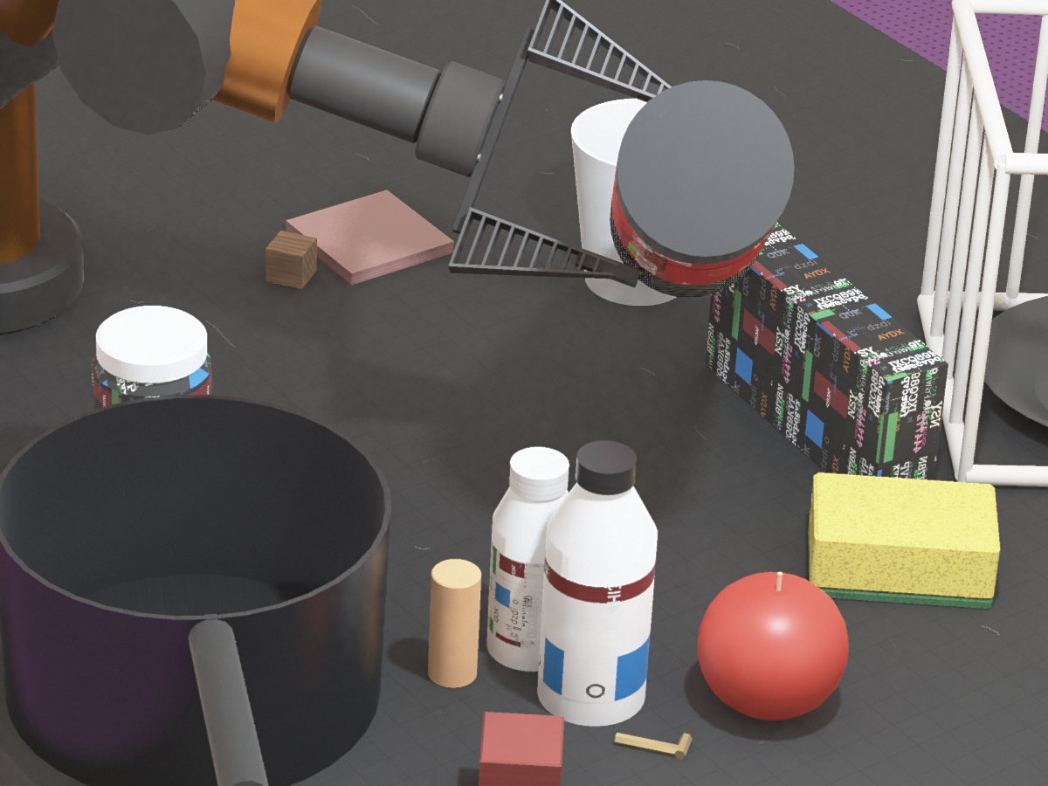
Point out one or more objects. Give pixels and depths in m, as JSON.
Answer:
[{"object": "bottle", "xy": [699, 187], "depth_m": 1.838}]

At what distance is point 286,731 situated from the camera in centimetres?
183.4

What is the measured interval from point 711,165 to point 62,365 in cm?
50.6

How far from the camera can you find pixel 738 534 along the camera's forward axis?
2.06 meters

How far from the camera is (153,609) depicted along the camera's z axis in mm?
1970

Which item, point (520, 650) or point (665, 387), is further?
point (665, 387)

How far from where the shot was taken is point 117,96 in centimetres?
198.0

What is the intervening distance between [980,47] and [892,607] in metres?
0.33

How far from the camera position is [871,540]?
1990 millimetres

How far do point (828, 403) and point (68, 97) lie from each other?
2.066ft

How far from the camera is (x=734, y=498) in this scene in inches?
82.26

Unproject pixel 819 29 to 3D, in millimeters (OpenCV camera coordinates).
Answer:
(206, -254, 2587)

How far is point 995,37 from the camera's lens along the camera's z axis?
12.976ft

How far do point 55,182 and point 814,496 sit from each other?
23.52 inches

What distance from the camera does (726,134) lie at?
1.84 metres

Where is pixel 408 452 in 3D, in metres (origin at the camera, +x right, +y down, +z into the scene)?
(-0.066, 0.034, 2.114)

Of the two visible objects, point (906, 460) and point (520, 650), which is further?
point (906, 460)

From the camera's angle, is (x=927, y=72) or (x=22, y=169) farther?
(x=927, y=72)
